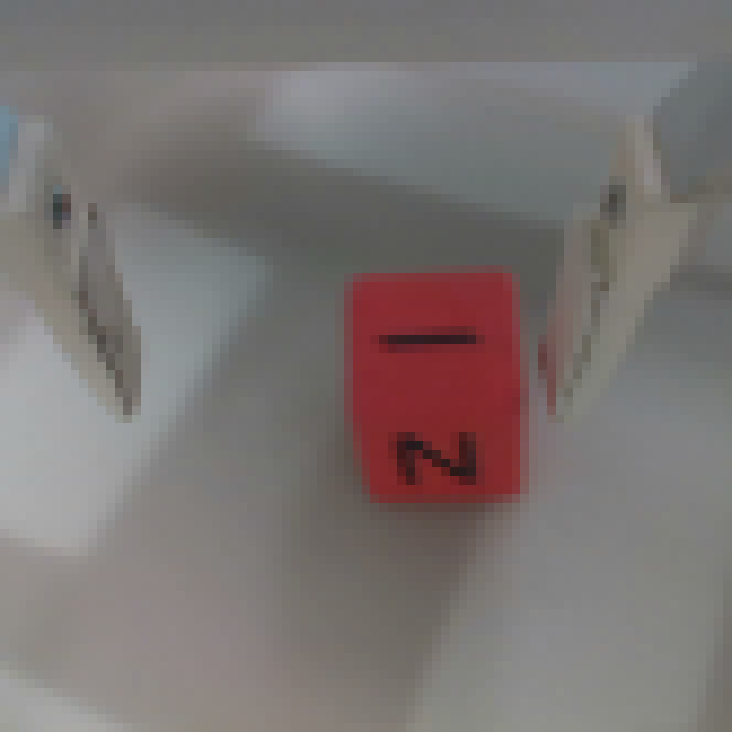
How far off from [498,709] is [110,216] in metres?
0.165

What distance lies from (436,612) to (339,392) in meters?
0.058

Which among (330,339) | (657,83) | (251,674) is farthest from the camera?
(657,83)

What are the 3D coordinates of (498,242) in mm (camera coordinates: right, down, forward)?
(35, -32, 243)

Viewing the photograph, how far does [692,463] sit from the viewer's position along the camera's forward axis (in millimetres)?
207

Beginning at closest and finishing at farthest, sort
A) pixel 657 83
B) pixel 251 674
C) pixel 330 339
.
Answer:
pixel 251 674
pixel 330 339
pixel 657 83

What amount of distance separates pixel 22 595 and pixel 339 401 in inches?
3.20

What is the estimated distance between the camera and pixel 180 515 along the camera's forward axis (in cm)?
20.8

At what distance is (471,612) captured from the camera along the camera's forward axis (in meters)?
0.192

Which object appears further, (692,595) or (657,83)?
(657,83)

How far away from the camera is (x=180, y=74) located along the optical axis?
0.945ft

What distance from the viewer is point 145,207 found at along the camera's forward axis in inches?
10.25

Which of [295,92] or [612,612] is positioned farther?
[295,92]

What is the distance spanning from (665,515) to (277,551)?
0.084m

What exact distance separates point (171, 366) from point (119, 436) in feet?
0.072

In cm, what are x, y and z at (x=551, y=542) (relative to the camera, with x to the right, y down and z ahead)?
(4.0, 3.8, 19.9)

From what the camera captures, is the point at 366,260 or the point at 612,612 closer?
the point at 612,612

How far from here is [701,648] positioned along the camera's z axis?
18.5 cm

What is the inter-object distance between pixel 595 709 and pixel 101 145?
0.202 m

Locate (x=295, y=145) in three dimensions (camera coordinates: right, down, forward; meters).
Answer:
(-0.020, -0.064, 0.269)

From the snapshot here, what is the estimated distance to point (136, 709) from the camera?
186 millimetres

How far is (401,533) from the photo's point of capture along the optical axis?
20.2 centimetres

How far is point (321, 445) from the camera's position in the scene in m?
0.215
